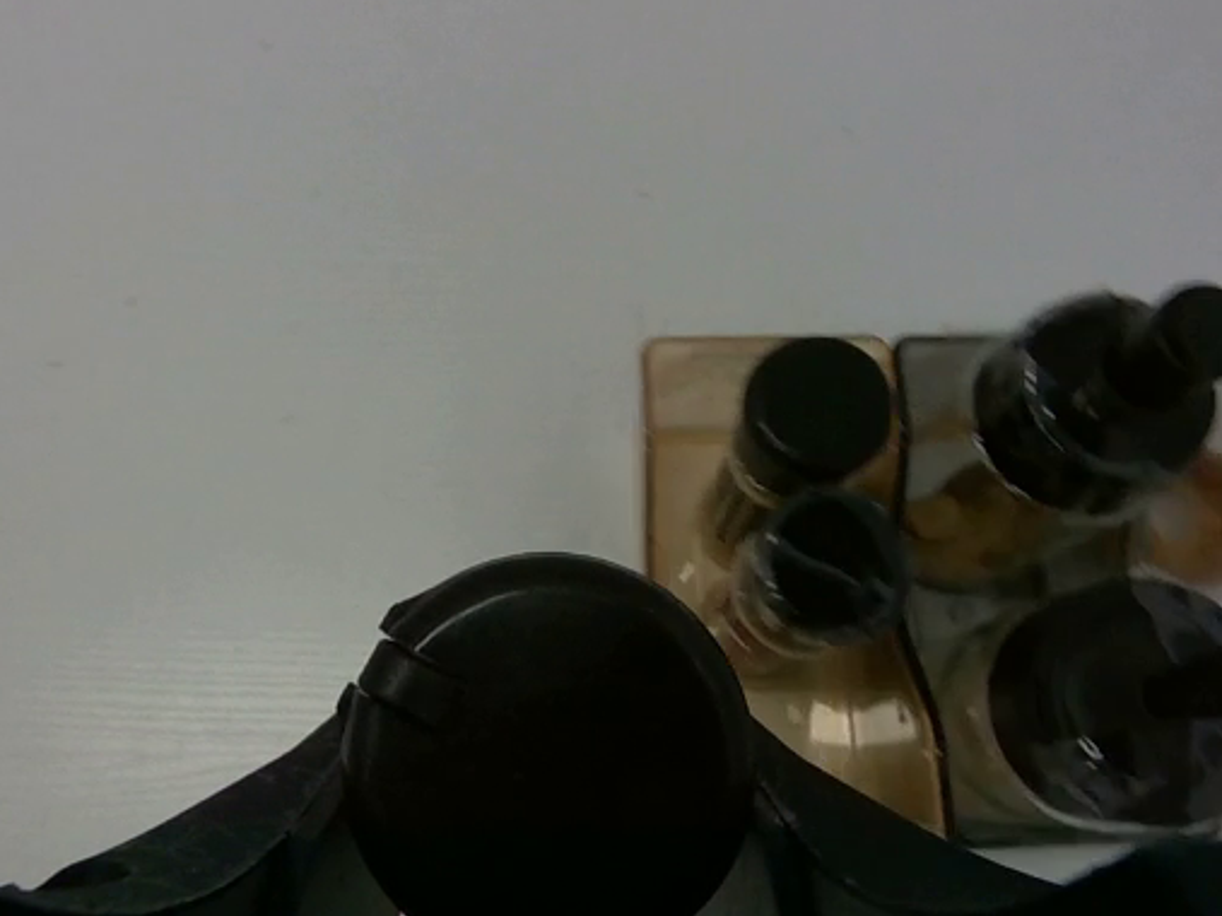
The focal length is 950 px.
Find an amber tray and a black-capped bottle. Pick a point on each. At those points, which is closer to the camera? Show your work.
Amber tray: at (692, 389), depth: about 32.8 cm
Black-capped bottle: at (543, 714), depth: about 10.1 cm
Depths: 10.1 < 32.8
Closer to the camera: black-capped bottle
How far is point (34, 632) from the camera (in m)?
0.343
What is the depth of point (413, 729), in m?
0.101
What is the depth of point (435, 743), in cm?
10.1
